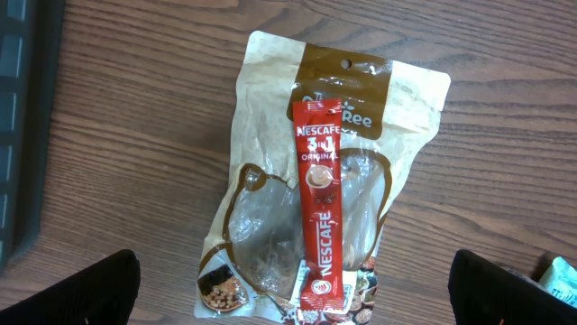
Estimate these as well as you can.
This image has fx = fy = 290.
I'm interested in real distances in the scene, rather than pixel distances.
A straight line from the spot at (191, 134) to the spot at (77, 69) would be 4.2 inches long.
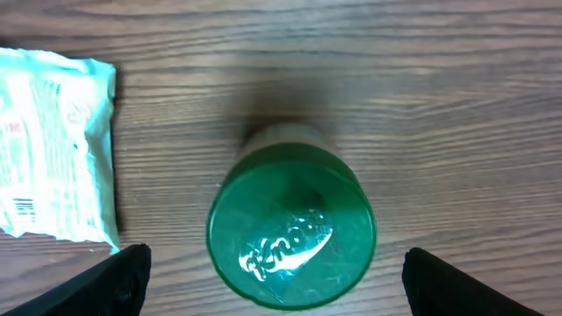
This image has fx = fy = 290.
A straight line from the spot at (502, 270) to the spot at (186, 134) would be 9.6 inches long.
